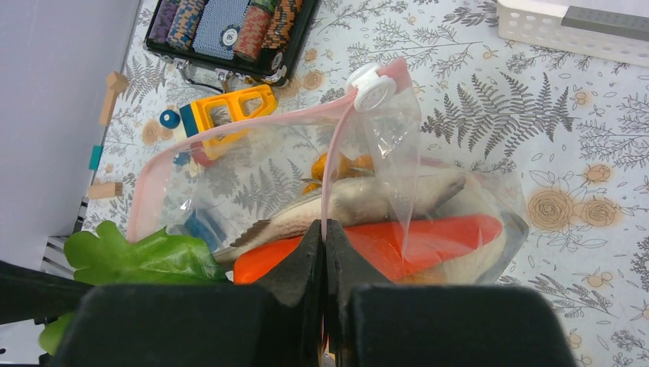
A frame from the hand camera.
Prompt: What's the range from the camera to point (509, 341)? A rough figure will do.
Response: Approx. 30 millimetres

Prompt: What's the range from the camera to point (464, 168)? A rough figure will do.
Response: Approx. 379 millimetres

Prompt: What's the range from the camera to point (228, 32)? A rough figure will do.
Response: Approx. 505 millimetres

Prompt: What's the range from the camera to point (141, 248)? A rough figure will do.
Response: Approx. 180 millimetres

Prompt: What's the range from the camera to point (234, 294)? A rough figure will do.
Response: Approx. 33 millimetres

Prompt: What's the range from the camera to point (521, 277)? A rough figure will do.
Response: Approx. 345 millimetres

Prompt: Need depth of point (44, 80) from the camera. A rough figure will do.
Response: Approx. 596 millimetres

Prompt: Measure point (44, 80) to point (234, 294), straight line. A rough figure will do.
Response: Approx. 784 millimetres

